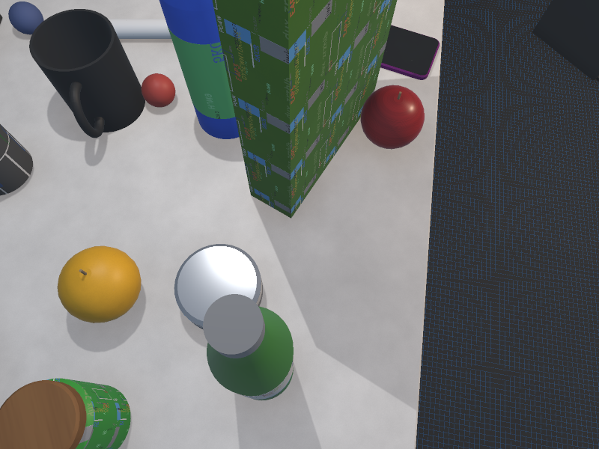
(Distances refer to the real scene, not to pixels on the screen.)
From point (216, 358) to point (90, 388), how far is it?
0.15 m

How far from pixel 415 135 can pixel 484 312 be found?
744 mm

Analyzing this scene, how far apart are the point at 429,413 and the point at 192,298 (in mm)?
782

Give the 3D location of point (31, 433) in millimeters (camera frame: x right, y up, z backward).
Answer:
(-188, -147, -311)

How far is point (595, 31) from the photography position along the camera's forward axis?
50.68 inches

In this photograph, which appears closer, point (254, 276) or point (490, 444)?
point (254, 276)

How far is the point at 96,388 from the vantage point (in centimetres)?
36.8

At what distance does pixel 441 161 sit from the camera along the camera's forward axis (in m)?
1.26

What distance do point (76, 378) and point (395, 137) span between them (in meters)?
0.41

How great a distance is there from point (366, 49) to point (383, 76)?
0.561 ft

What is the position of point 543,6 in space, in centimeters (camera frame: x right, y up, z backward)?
(83.2, 74.3, -150.4)

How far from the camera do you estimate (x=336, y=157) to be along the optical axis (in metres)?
0.53

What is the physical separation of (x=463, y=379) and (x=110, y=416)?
877 millimetres

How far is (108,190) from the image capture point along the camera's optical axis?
50.8 centimetres

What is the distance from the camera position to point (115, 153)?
52.7 centimetres

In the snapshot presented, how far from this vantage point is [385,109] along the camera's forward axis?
480 millimetres

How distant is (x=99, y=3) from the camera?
2.047ft

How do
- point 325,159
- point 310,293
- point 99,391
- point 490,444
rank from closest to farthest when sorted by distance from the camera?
1. point 99,391
2. point 310,293
3. point 325,159
4. point 490,444

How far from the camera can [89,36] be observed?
19.98 inches

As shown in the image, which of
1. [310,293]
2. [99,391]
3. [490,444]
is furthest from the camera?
[490,444]

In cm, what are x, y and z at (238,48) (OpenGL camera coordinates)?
(-4.0, 11.7, -29.2)

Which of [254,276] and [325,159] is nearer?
[254,276]
